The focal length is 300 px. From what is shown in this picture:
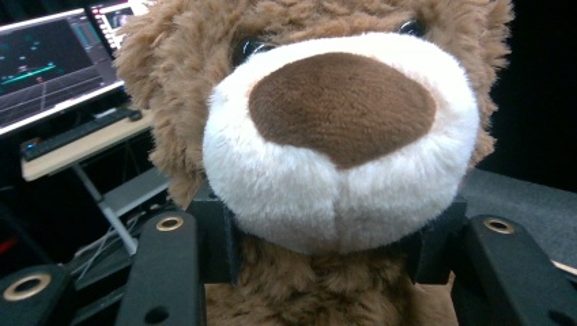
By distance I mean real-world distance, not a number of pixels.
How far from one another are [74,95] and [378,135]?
5.194ft

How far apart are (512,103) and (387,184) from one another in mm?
1347

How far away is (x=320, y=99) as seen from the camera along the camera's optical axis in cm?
6.7

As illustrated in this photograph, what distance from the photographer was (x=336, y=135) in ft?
0.21

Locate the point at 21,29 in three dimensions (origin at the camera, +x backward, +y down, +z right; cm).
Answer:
(-115.3, -52.9, -104.9)

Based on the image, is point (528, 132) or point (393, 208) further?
point (528, 132)

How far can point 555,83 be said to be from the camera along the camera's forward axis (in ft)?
3.19

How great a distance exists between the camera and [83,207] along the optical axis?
1.68 metres

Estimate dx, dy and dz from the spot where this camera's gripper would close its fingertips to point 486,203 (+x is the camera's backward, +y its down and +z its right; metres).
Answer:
(-1.194, 0.174, 0.870)

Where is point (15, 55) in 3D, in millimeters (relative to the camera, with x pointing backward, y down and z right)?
(-1148, -426, -1066)

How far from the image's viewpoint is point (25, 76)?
117.3 cm

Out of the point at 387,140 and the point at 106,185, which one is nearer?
the point at 387,140

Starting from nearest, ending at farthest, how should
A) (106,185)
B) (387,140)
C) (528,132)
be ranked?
(387,140) < (528,132) < (106,185)

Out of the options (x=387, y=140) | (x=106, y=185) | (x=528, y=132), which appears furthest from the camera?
(x=106, y=185)

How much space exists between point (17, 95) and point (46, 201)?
65.6cm

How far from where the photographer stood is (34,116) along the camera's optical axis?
120.6cm

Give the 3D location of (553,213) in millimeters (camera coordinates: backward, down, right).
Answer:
(-1164, 200, 1050)

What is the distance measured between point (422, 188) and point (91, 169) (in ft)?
5.96

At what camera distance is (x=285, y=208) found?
71 mm

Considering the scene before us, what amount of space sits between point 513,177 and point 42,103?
201.4cm

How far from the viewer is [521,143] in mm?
1155

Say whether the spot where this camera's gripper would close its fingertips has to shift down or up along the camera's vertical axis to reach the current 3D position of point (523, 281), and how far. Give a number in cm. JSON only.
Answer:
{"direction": "down", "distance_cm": 2.1}

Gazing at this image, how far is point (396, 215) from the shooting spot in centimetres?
6.8

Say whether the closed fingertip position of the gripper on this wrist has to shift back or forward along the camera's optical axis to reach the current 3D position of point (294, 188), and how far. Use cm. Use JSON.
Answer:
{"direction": "back", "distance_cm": 4.3}

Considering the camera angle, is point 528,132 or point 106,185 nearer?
point 528,132

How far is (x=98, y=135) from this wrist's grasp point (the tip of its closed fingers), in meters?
1.31

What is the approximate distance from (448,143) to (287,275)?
55mm
